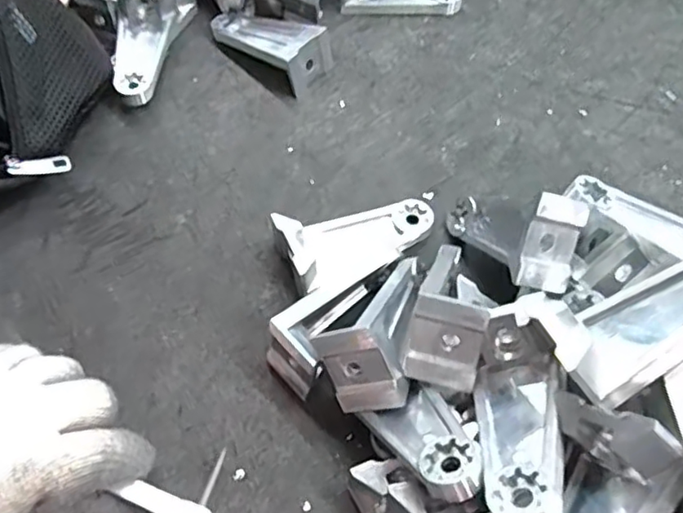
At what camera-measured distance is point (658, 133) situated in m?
0.428

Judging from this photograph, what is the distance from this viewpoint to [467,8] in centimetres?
49.2

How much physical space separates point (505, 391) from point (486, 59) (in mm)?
284

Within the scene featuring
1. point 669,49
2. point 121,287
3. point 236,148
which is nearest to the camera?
point 121,287

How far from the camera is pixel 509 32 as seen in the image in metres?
0.479

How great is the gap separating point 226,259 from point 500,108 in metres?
0.223

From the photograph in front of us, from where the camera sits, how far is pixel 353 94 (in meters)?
0.440

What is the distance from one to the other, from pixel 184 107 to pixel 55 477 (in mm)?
278

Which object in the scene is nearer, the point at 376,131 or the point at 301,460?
the point at 301,460

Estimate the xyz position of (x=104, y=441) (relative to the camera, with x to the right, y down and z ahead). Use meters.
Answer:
(-0.099, 0.077, 0.245)

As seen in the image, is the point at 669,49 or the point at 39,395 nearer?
the point at 39,395

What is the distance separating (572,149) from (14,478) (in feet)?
1.232

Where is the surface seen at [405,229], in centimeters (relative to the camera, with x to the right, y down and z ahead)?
(3.8, -1.6, 36.9)

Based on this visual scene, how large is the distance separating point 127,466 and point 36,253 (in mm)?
174

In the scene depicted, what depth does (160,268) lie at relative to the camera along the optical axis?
14.05 inches

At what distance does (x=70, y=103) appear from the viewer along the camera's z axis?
0.393 metres

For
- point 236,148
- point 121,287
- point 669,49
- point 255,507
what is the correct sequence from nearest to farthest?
point 255,507
point 121,287
point 236,148
point 669,49

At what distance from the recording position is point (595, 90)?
0.449 m

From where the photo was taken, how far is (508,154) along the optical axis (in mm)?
414

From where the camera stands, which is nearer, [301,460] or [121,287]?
[301,460]

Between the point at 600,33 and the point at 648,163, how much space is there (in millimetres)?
129

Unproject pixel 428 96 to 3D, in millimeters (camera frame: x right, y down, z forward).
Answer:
(62, -115, 441)

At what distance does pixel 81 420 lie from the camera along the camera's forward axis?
24.3 centimetres
